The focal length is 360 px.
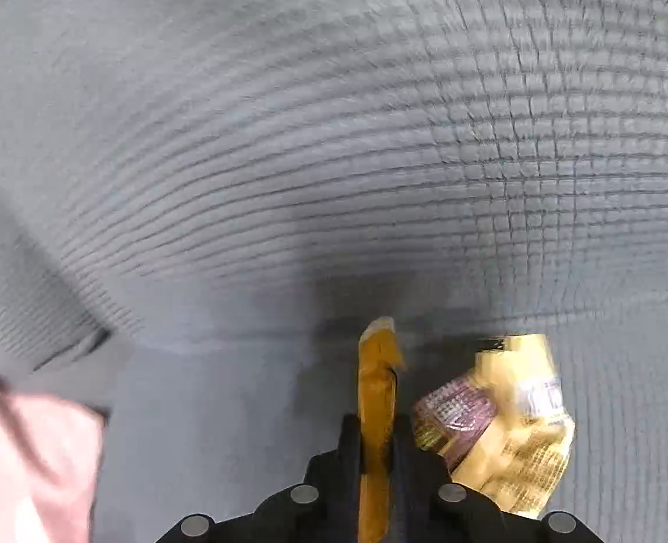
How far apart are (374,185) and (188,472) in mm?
187

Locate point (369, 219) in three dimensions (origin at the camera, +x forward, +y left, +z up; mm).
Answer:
(162, -16, 24)

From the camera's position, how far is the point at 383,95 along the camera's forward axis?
120 mm

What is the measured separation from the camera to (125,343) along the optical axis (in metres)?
0.28

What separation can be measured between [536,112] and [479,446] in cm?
12.8

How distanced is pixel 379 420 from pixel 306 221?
0.322ft

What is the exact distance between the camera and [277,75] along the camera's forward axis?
0.12 meters

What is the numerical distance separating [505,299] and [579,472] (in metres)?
0.09

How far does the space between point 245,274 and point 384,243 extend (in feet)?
0.26

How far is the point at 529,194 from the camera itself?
13.6cm

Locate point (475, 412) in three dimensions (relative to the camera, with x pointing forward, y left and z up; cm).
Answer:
(11.9, -5.3, -5.2)

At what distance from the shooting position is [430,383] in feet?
0.53

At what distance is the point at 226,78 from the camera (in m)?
0.12

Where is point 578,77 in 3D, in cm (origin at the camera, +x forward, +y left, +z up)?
(9.6, -8.5, 7.7)

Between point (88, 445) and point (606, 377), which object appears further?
point (88, 445)

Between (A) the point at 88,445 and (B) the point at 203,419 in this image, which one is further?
(A) the point at 88,445

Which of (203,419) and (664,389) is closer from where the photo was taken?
(664,389)

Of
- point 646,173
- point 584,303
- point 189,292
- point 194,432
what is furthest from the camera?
point 189,292

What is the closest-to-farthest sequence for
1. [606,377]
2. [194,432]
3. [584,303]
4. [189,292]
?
[606,377], [584,303], [194,432], [189,292]

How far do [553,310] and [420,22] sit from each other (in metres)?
0.15

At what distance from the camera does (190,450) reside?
0.607 feet

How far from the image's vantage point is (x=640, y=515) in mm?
83

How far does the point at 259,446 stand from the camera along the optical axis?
0.17 meters
